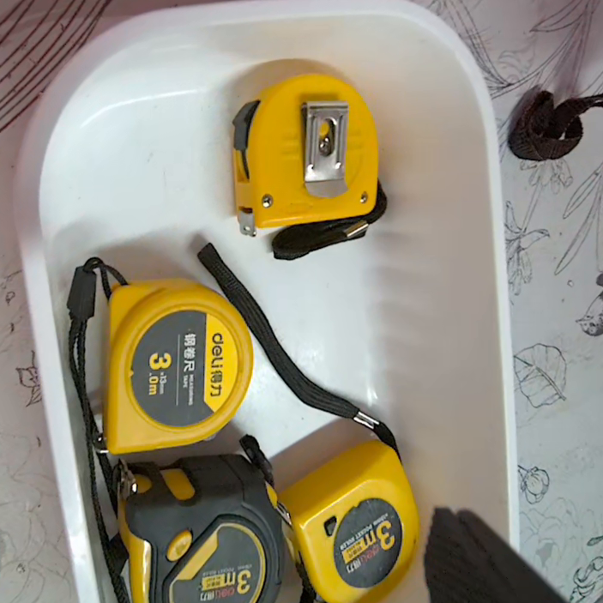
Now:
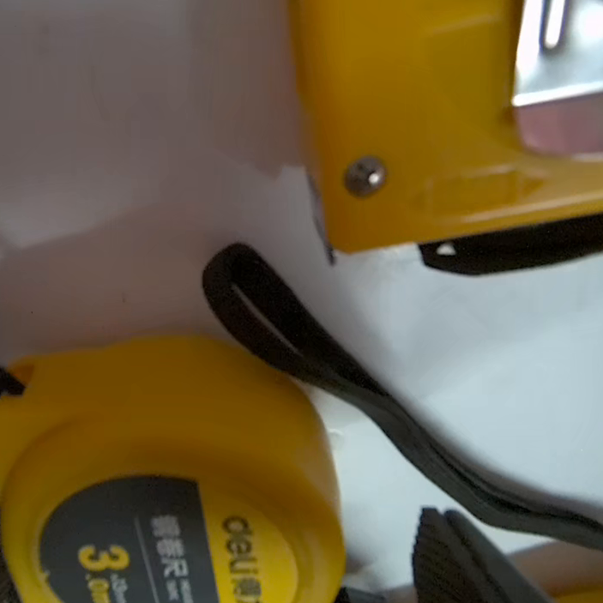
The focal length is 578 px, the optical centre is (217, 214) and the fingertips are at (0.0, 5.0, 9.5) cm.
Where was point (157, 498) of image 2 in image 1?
[189, 323]
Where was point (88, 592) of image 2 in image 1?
[148, 384]
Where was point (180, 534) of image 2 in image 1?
[194, 344]
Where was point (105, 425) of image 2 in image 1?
[175, 293]
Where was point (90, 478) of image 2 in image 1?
[169, 313]
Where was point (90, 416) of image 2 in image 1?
[168, 291]
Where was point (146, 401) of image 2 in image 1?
[188, 286]
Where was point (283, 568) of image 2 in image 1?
[233, 362]
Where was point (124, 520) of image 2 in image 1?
[173, 337]
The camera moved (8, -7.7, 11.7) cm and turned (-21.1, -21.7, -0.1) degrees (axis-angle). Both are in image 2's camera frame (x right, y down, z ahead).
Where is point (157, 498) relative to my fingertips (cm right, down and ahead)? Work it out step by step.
In image 1: (189, 323)
Lens distortion: small
Without the rotation = (189, 323) rotated by (21.1, 21.7, 0.1) degrees = (418, 105)
Disparity in y = 105 - 498 = -393 px
Pixels from centre = 105 - 214 = -109 px
Depth = (focal length · move down - pixels from centre · move ahead) / disparity = (578 · (-7.7) - (-109) · 11.7) / (-393) = (-4450.6 - (-1275.3)) / (-393) = -3175.3 / (-393) = 8.1 cm
Right of the camera ≈ -0.8 cm
Down from the camera ≈ 3.7 cm
From the fingertips = (right, down, depth) - fingertips = (-0.8, 3.7, 8.1) - (0.0, 5.0, 9.5) = (-0.8, -1.3, -1.4) cm
If I closed now, would that point be between the fingertips? no
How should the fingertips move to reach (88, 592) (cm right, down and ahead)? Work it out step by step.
In image 1: (148, 384)
Lens distortion: small
Without the rotation = (148, 384) rotated by (21.1, 21.7, 0.1) degrees = (372, 166)
Disparity in y = 166 - 592 = -426 px
Pixels from centre = 166 - 214 = -48 px
Depth = (focal length · move down - pixels from centre · move ahead) / disparity = (578 · (-7.7) - (-48) · 11.7) / (-426) = (-4450.6 - (-561.6)) / (-426) = -3889 / (-426) = 9.1 cm
Right of the camera ≈ -2.0 cm
Down from the camera ≈ 5.6 cm
From the fingertips = (right, down, depth) - fingertips = (-2.0, 5.6, 9.1) - (0.0, 5.0, 9.5) = (-2.0, 0.6, -0.4) cm
If I closed now, would that point be between the fingertips? maybe
